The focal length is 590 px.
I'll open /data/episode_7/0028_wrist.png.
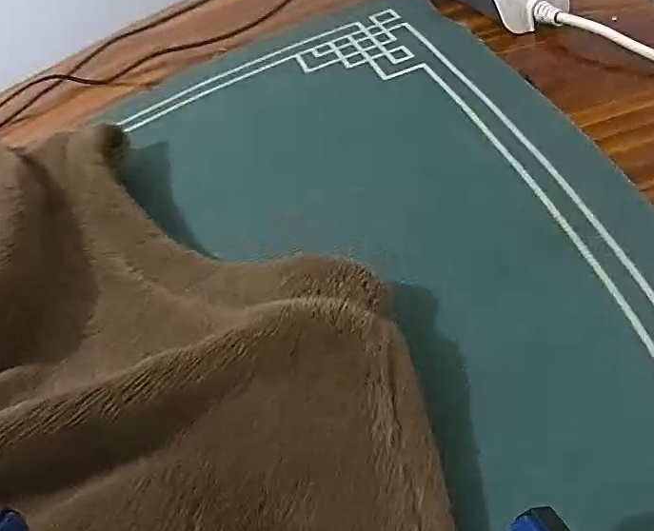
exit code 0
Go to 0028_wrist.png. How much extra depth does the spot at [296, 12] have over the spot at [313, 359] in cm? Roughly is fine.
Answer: around 25 centimetres
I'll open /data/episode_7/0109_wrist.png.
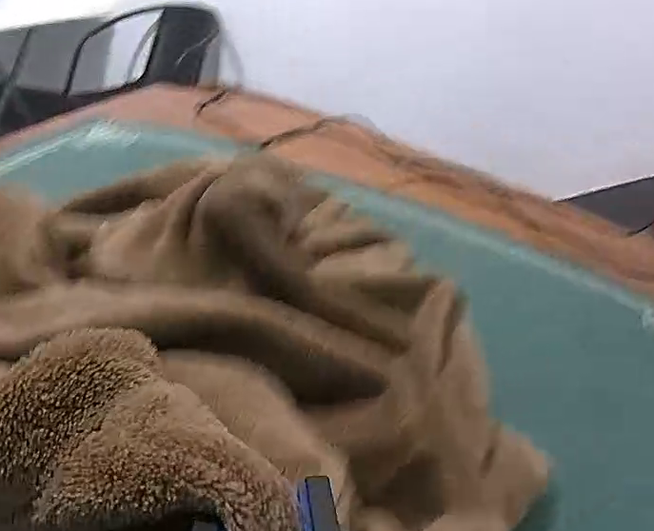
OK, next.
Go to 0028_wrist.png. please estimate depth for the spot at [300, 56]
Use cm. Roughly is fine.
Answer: around 36 centimetres
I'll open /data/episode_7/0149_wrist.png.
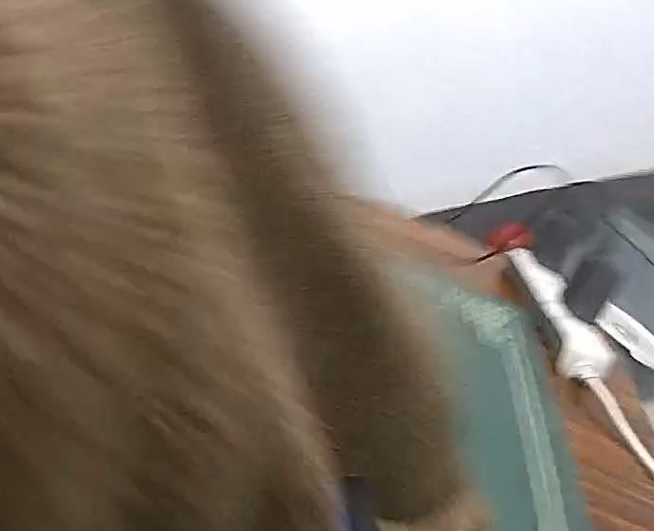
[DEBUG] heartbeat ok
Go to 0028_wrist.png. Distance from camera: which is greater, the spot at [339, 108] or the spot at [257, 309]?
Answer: the spot at [339, 108]
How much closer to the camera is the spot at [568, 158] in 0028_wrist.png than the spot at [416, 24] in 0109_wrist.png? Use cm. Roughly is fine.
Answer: 165 centimetres
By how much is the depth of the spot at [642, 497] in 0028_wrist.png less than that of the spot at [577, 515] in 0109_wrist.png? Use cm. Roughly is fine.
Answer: 12 centimetres
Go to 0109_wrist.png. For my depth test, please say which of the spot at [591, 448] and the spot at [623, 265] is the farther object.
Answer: the spot at [623, 265]
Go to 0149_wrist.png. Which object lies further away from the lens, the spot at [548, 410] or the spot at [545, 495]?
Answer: the spot at [548, 410]
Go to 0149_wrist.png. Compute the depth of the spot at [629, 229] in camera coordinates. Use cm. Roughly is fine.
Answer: around 194 centimetres
